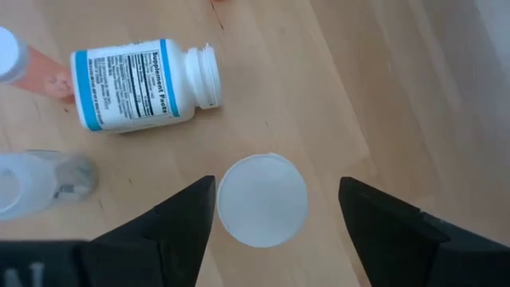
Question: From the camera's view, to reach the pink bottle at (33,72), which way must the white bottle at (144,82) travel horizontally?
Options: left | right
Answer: left

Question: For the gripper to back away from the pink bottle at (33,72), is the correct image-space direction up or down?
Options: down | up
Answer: down

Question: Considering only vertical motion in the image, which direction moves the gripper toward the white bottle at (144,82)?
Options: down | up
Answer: up

